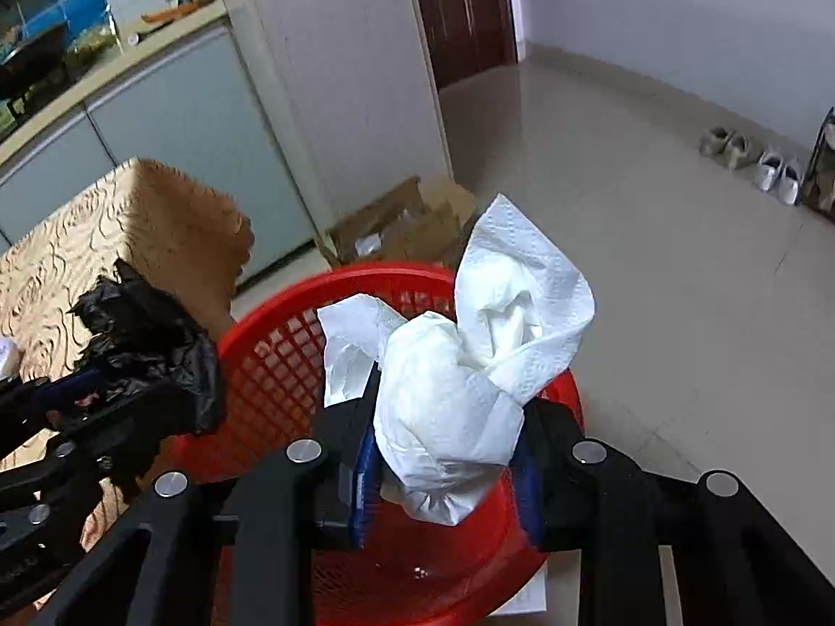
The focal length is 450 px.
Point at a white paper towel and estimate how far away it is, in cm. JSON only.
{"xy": [457, 387], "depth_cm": 7.6}
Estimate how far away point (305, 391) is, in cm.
26.8
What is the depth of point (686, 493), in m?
0.07
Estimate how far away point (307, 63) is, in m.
0.73
